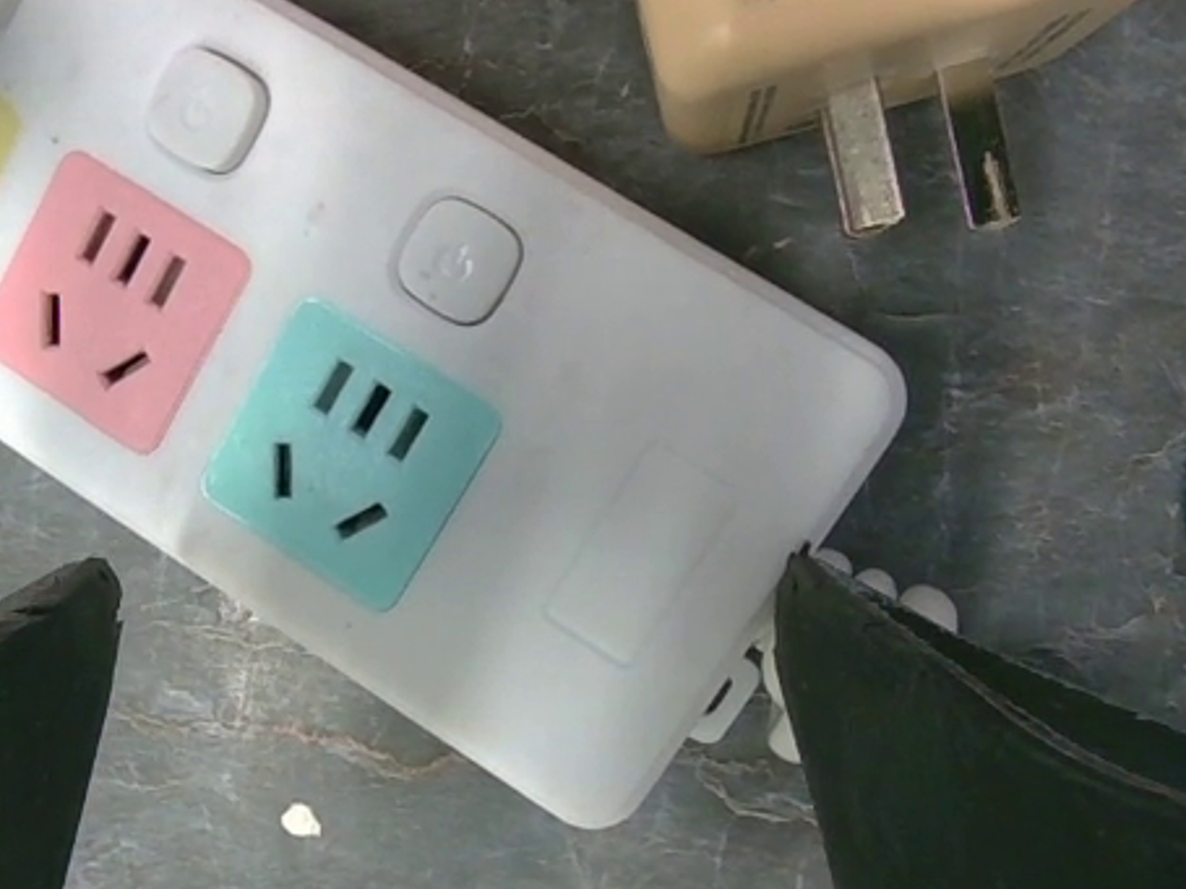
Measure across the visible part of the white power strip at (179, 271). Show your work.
Physical span ≈ 7.6 cm
Opposite edges: (46, 471), (337, 35)
Apparent span = sqrt((337 - 46)^2 + (471 - 35)^2) = 524 px
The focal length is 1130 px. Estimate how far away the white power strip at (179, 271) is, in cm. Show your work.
Depth = focal length * physical span / apparent span = 1130 * 7.6 / 524 = 16.4 cm
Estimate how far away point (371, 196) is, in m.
0.154
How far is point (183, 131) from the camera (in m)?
0.157
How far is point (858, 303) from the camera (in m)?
0.171
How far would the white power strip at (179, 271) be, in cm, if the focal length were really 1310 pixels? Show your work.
Depth = focal length * physical span / apparent span = 1310 * 7.6 / 524 = 19.0 cm
